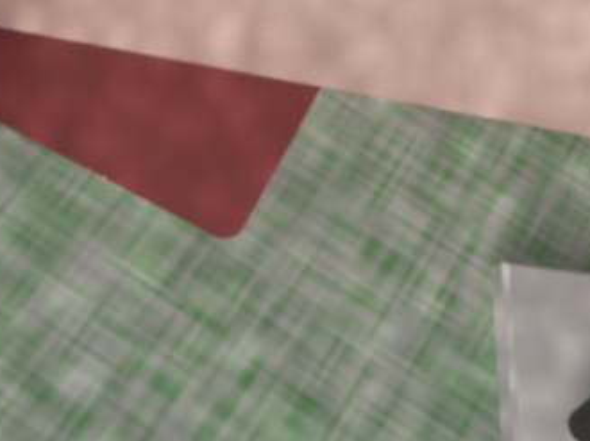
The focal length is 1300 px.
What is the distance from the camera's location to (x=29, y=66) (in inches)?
20.18

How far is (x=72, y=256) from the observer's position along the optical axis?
0.480 m

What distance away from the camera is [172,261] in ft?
1.602

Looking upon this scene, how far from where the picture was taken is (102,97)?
0.514 metres

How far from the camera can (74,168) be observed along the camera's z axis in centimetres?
49.7

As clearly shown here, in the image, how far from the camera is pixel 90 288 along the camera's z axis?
476 mm

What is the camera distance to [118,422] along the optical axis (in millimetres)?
456

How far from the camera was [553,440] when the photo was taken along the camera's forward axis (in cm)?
47.3
